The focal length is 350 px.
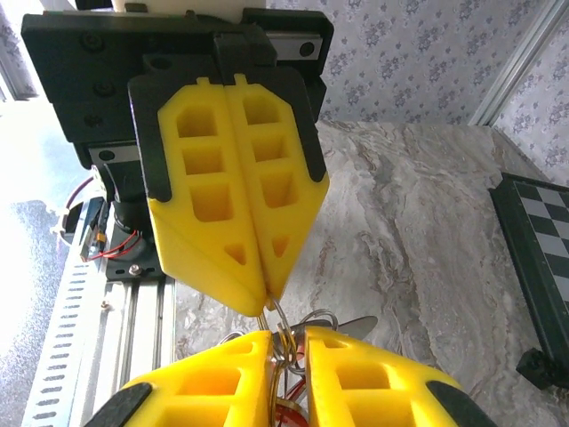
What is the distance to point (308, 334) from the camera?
8.6 centimetres

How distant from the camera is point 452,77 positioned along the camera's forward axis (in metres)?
0.773

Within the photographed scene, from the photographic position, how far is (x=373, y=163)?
0.653 meters

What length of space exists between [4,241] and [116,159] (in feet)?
1.319

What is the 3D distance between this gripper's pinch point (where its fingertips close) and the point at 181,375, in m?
0.033

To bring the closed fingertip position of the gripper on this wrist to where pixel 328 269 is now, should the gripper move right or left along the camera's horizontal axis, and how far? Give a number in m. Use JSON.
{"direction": "right", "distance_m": 0.057}

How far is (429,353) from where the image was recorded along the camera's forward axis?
41.5 centimetres

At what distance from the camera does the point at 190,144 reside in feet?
0.304

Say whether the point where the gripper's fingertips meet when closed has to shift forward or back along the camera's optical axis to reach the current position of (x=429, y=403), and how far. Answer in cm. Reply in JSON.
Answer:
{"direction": "back", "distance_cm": 3.6}

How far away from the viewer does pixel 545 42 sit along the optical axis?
28.20 inches

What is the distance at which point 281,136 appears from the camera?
0.335 feet

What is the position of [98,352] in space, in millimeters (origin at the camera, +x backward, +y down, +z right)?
(-363, 146, -198)

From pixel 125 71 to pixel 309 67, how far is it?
7.2cm

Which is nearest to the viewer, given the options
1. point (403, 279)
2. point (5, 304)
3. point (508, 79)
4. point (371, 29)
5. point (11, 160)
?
point (5, 304)

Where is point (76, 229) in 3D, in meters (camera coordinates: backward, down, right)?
(-0.462, 0.020, -0.280)

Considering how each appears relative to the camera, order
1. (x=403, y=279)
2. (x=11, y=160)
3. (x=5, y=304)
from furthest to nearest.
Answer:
(x=11, y=160), (x=403, y=279), (x=5, y=304)

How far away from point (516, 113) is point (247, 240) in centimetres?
92.0

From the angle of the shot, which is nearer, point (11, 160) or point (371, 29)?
point (11, 160)

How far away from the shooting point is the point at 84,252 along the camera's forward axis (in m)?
0.418

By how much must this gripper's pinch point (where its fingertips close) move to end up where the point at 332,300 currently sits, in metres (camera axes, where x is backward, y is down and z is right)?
(-0.352, 0.075, 0.059)

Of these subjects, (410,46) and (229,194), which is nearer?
(229,194)

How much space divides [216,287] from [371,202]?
51.3 cm

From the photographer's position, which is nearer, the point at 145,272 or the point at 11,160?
the point at 145,272

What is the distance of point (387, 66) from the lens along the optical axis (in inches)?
28.44

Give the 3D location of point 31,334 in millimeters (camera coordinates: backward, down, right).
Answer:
(-365, 129, -270)

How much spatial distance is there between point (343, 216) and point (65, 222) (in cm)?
39.6

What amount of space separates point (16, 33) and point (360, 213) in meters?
0.632
